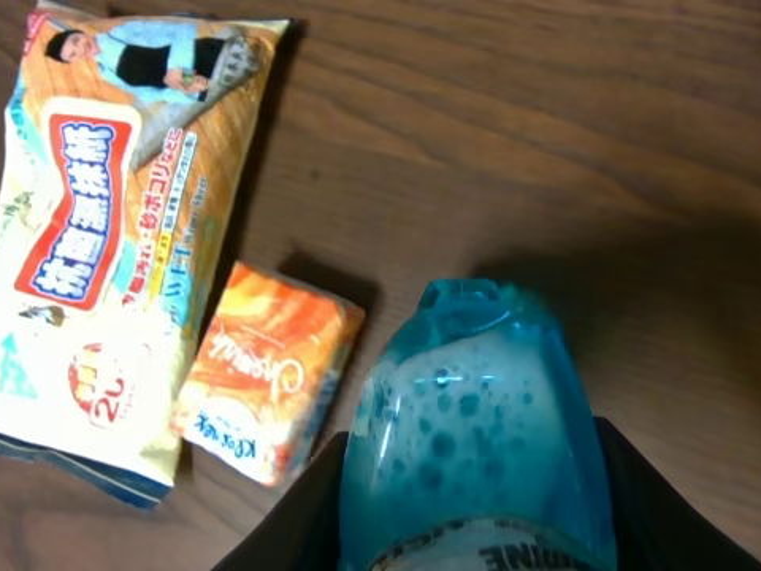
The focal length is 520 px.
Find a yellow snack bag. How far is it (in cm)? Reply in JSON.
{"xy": [133, 110], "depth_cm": 21.3}
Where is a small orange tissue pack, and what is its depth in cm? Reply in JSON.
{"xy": [263, 375], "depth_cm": 19.1}
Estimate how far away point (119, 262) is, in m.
0.212
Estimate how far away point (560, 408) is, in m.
0.080
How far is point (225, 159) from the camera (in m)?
0.223
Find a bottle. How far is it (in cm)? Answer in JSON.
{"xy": [474, 492], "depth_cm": 7.0}
